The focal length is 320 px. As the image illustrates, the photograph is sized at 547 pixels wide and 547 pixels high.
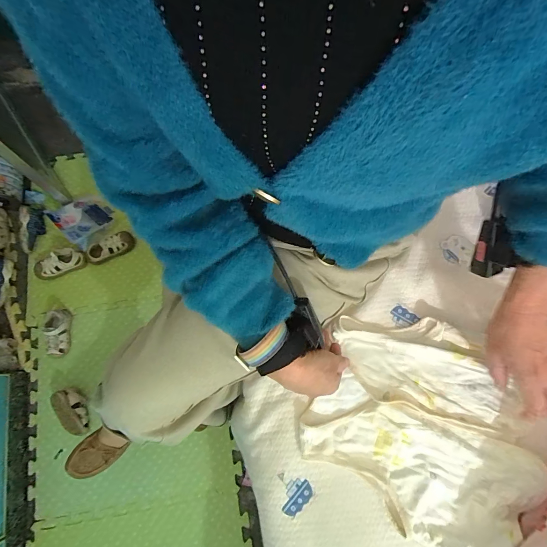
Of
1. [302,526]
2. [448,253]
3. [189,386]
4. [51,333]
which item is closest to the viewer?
[189,386]

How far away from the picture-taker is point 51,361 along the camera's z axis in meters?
0.887

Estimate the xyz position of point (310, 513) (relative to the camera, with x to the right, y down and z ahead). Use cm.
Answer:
(4.8, 31.5, 40.3)

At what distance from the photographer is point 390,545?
0.378 m

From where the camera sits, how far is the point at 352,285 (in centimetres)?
39.8

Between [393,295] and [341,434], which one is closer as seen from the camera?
[341,434]

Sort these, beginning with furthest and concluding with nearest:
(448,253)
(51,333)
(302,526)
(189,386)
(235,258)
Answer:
(51,333)
(448,253)
(302,526)
(189,386)
(235,258)

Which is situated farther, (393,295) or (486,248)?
(393,295)

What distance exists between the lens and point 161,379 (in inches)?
13.87

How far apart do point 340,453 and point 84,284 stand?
2.881 ft

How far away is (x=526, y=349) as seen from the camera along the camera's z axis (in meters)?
0.355

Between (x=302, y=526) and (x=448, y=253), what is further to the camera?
(x=448, y=253)

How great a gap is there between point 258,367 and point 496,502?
34.4 centimetres

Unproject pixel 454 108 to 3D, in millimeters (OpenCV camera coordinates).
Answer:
(93, -84, 169)

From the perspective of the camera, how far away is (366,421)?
1.387ft

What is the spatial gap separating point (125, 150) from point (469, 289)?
0.493 meters

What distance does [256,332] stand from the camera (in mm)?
333

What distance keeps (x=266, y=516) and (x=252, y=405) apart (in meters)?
0.145

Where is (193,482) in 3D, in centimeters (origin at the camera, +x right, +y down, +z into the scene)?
(-21.7, 56.9, 82.9)

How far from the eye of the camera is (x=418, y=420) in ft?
1.375

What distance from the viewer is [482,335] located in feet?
1.520

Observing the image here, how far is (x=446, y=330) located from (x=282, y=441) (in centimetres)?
28.2

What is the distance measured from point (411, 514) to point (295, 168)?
424mm
